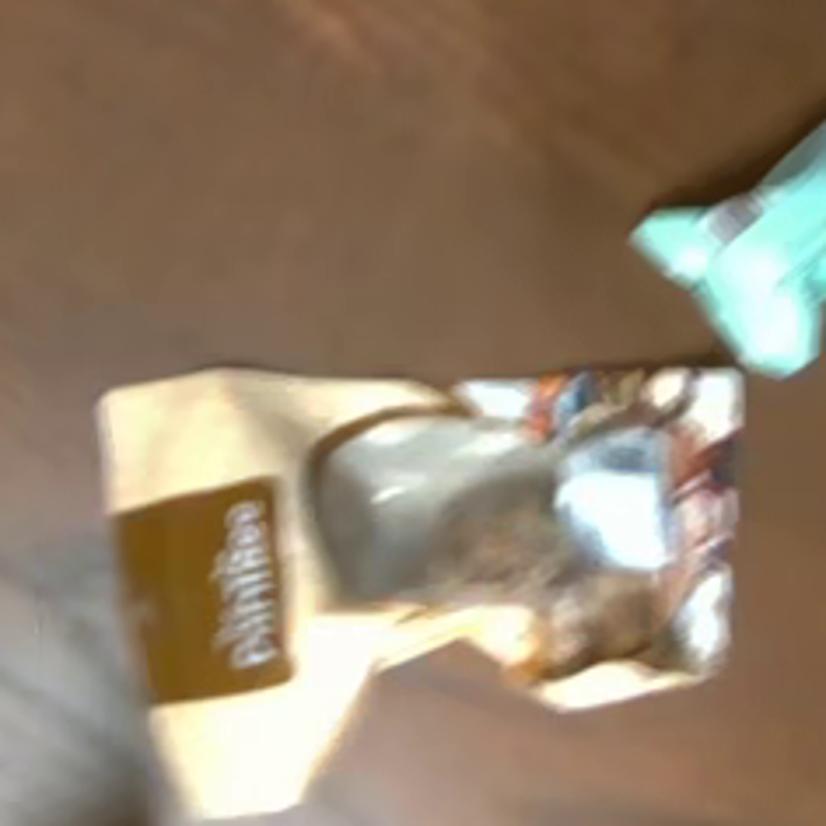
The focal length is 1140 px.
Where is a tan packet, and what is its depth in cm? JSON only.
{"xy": [369, 523], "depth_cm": 41.0}
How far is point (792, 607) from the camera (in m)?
0.437
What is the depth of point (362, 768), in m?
0.415
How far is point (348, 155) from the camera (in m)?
0.424
